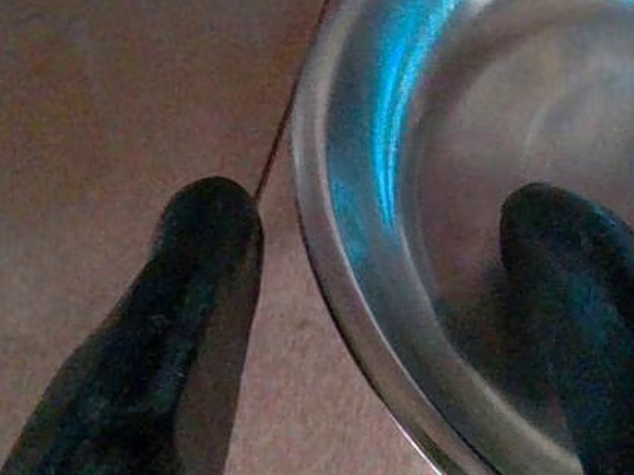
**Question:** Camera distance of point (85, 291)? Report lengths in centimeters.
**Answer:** 13.1 centimeters

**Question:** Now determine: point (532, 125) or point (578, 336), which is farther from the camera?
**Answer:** point (532, 125)

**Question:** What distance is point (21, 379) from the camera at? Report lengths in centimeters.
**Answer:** 12.0 centimeters

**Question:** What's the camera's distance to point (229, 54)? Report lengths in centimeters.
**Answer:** 17.8 centimeters

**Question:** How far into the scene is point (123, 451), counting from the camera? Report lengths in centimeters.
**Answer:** 5.8 centimeters

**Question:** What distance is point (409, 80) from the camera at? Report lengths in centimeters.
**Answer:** 13.3 centimeters

